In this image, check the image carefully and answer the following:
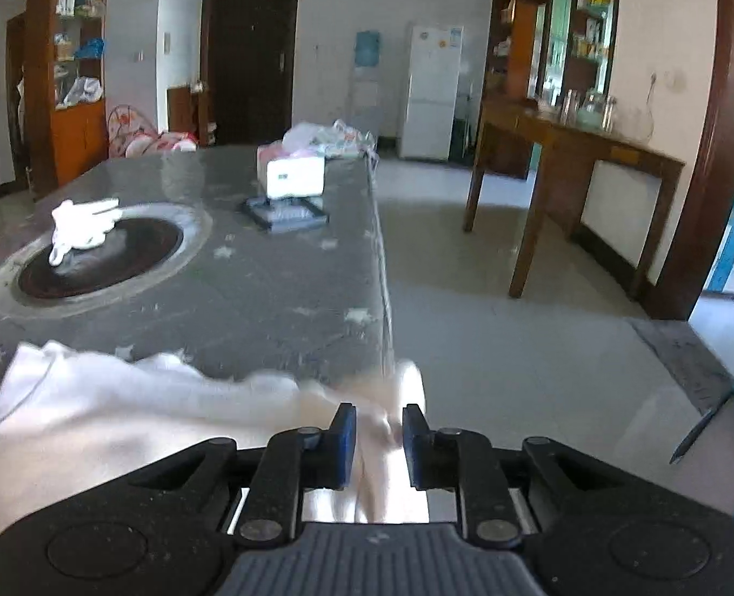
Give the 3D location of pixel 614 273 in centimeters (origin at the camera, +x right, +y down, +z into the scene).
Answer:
(134.4, -14.6, 189.0)

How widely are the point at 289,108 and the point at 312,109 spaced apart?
265 millimetres

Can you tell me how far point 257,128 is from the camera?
4057 millimetres

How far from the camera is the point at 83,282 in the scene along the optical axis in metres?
0.347

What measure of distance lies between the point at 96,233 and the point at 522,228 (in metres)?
2.417

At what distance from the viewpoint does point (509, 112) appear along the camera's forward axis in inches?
63.03

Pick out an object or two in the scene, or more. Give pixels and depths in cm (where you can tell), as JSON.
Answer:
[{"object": "white garment", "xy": [135, 406], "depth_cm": 18.8}, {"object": "wooden side table", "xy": [567, 158]}]

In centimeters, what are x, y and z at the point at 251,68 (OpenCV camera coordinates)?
(-126.0, -248.8, 370.0)

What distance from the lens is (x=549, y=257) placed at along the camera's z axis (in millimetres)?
2066

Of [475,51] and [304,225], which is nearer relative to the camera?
[304,225]

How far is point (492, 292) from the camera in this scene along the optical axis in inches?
66.75

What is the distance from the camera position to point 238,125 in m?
4.018

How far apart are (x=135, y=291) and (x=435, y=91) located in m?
3.767

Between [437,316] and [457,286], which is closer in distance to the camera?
[437,316]

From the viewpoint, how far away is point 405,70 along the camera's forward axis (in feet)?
11.622

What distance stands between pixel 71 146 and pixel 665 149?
404.8 cm

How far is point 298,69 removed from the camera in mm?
3683

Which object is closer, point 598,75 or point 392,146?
point 598,75
